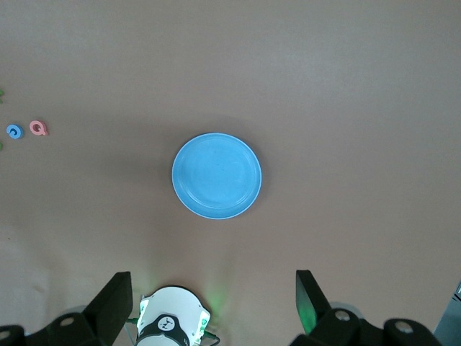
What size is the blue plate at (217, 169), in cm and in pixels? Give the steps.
True size: about 19.7 cm
Edges: (172, 175), (261, 175)
Size in the image = 261 - 172 = 89 px
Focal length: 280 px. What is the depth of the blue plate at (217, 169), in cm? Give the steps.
Depth = focal length * true size / size in the image = 280 * 19.7 / 89 = 62.0 cm
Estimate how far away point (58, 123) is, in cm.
62.4
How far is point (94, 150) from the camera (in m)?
0.637
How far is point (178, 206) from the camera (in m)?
0.664
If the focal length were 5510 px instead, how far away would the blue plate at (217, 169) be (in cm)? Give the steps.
Depth = focal length * true size / size in the image = 5510 * 19.7 / 89 = 1219.6 cm
